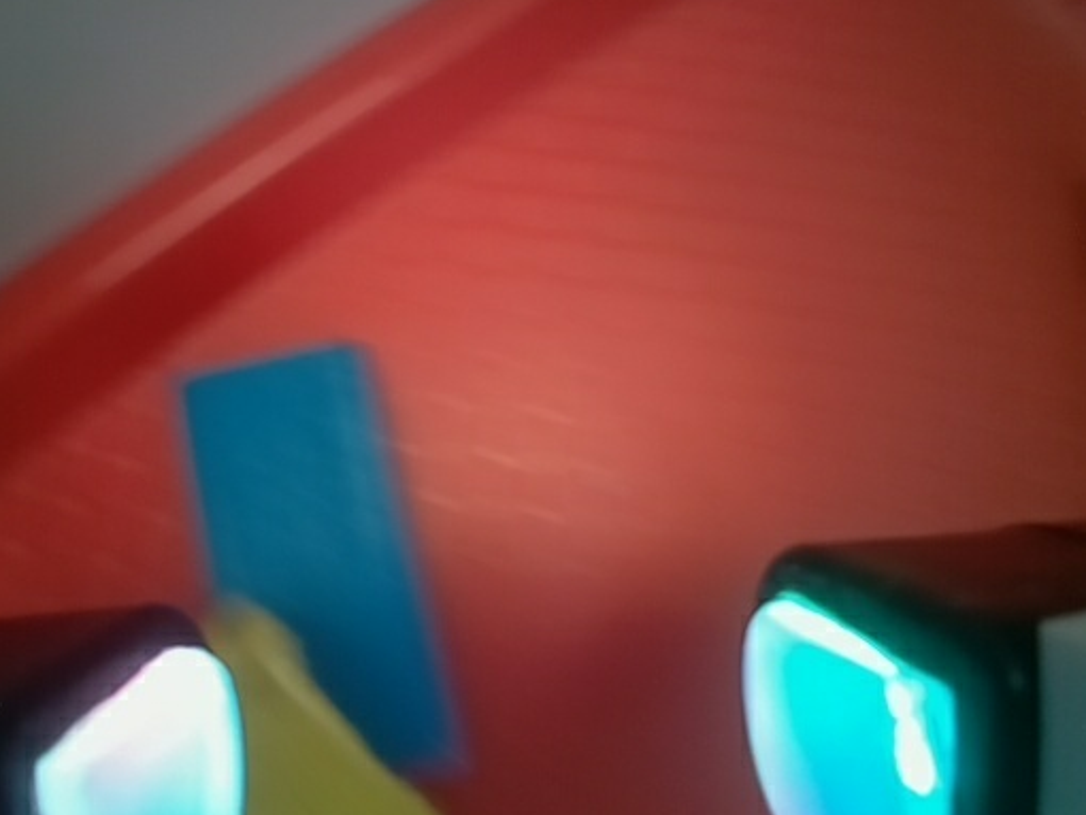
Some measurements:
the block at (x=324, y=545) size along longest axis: 55 millimetres.
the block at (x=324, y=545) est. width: 28 millimetres.
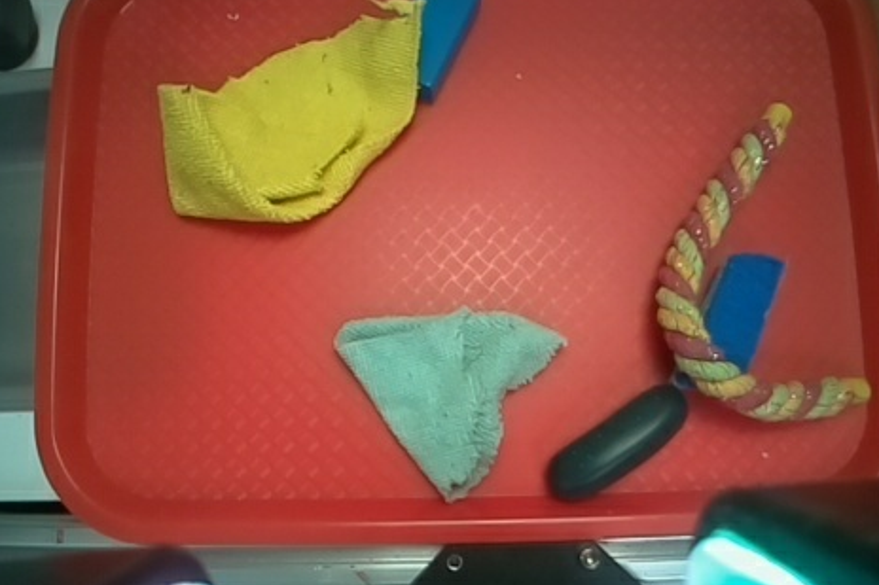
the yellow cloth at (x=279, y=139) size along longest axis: 125 millimetres.
